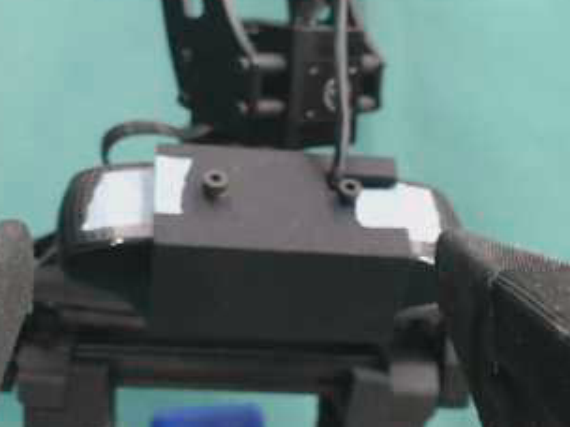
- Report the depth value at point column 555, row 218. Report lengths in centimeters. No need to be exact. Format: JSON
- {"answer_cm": 53}
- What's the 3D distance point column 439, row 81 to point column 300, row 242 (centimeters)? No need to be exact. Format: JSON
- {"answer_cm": 33}
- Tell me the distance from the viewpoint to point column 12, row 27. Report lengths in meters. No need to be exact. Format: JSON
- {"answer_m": 0.55}
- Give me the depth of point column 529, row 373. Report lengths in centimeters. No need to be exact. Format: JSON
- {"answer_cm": 13}
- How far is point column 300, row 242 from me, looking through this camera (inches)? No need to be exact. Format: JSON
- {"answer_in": 10}
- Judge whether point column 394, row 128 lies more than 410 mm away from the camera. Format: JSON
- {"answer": true}
